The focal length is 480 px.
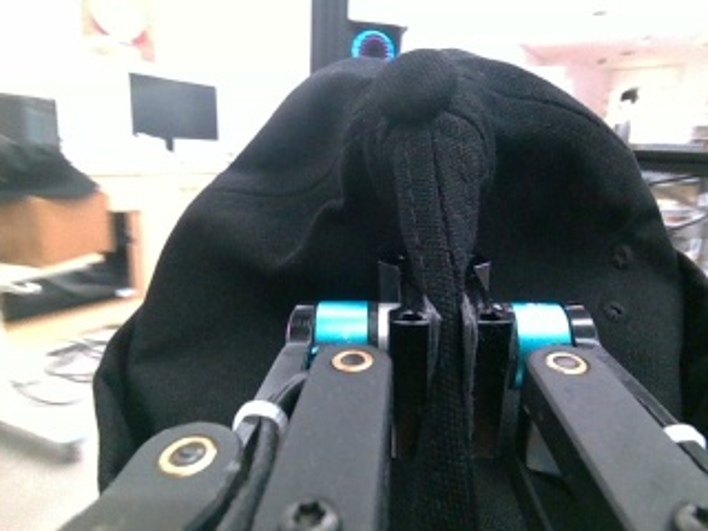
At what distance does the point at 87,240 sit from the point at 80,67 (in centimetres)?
195.0

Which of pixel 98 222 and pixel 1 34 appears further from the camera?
pixel 1 34

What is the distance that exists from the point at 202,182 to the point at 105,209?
152.6 cm

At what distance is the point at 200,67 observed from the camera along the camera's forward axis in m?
3.340

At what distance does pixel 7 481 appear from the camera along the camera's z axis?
4.850 ft

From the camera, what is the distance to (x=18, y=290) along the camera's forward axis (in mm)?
2367

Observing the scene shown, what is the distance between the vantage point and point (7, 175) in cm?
131.1

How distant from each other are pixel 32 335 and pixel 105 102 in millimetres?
1341

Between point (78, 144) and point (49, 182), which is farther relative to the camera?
point (78, 144)

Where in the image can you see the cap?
(434, 222)

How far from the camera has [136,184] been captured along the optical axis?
8.737ft

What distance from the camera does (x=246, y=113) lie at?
361.6 centimetres

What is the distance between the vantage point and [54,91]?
8.626 feet

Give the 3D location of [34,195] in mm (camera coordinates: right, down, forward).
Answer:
(-830, -182, 1295)

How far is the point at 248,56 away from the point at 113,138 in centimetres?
119.1

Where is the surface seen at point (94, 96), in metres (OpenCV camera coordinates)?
(-1.449, -0.947, 2.761)

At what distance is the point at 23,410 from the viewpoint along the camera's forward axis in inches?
72.98
